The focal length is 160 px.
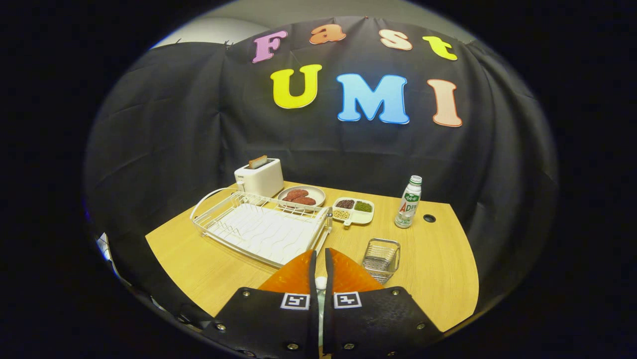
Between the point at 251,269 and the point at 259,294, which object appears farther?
the point at 251,269

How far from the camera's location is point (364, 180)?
819mm

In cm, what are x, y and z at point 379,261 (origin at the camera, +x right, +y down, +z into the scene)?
(14.3, 21.6, 35.3)

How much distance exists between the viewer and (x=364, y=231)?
1.647 feet

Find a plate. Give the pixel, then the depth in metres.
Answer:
(320, 198), 0.688 metres

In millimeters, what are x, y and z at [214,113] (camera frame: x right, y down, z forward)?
(-707, -543, 788)

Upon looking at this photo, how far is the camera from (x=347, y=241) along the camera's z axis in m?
0.459

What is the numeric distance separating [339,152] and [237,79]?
90.4cm

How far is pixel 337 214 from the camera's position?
1.891ft

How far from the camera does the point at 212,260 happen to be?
0.337 m

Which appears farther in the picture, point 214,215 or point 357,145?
point 357,145

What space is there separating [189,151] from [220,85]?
1.847 feet

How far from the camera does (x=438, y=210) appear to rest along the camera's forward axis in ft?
1.895

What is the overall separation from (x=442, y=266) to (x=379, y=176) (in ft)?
1.883

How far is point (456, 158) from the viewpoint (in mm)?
612

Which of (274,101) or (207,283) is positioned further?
(274,101)

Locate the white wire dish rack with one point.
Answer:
(264, 232)

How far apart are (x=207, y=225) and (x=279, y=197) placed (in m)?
0.339

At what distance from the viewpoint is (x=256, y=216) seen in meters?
0.546

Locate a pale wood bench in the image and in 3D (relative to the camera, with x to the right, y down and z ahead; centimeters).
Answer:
[198, 254], at (-37.9, 23.9, 34.5)

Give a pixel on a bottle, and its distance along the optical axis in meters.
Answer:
(408, 202), 0.456 meters
